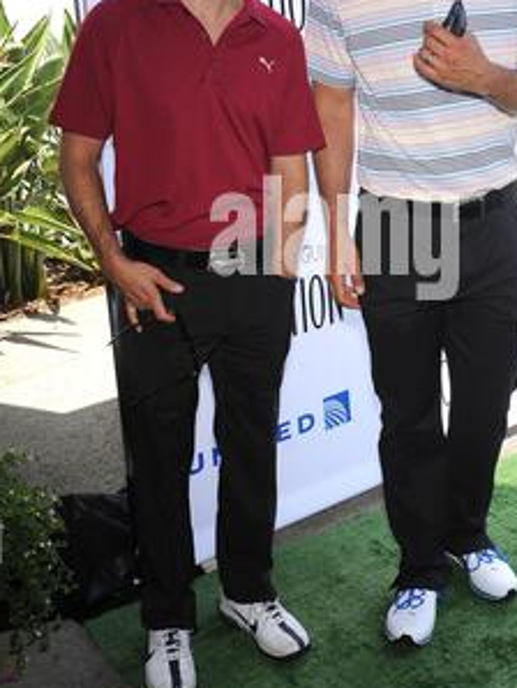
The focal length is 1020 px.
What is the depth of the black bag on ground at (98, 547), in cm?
309.0
